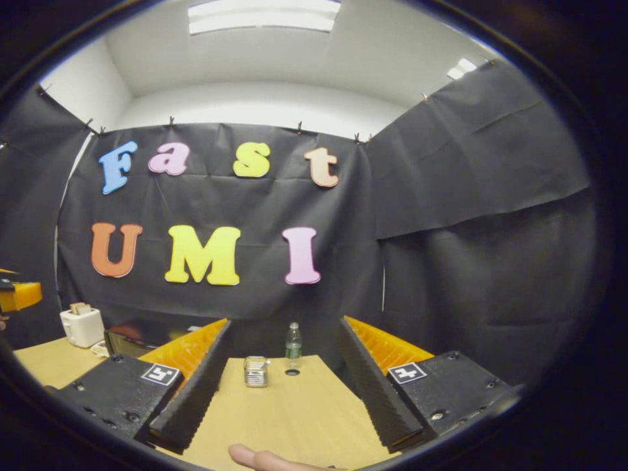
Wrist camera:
(1) What depth would a depth sensor at the camera report for the oven at pixel (x=131, y=340), in feet? A rough figure will do. Return JSON.
Solution: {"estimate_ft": 1}
(2) Which is at a greater distance from the camera, the surface at (x=341, y=119) or the surface at (x=289, y=318)? Return JSON.
Solution: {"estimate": "surface at (x=341, y=119)"}
(3) Please tell me whether the surface at (x=204, y=299) or the surface at (x=311, y=82) is farther from the camera. Return JSON.
Solution: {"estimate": "surface at (x=311, y=82)"}
(4) The surface at (x=303, y=107) and the surface at (x=204, y=299): distance, in feet? A rough figure will do. Return JSON.
Solution: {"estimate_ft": 6}
(5) Need to know the nearer one: the surface at (x=368, y=112) or the surface at (x=227, y=104). Return JSON.
Solution: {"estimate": "surface at (x=227, y=104)"}
(6) how far the oven at pixel (x=131, y=340) from the surface at (x=311, y=82)
[feet] A rough figure will do. Return JSON.
Solution: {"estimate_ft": 8}
